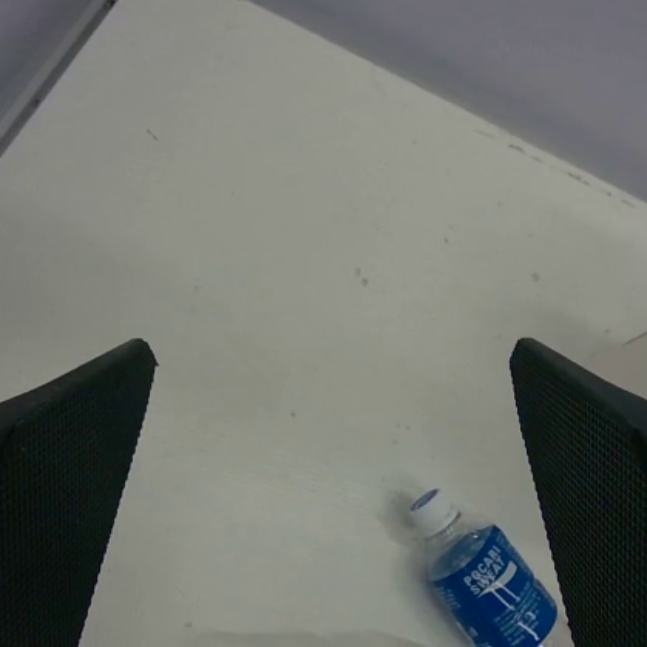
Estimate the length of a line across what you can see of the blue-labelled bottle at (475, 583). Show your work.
Actual size ≈ 6.1 cm
Edge pixels: (445, 606), (517, 553)
Size in pixels = √((517 − 445)² + (606 − 553)²) = 89 px
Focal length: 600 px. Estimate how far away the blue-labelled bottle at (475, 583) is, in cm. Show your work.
Depth = focal length × actual size / size in pixels = 600 × 6.1 / 89 = 41.1 cm
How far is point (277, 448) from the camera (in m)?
0.444
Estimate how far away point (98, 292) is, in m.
0.445
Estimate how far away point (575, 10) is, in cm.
54.8
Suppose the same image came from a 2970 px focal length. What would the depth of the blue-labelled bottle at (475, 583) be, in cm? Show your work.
Depth = focal length × actual size / size in pixels = 2970 × 6.1 / 89 = 203.6 cm
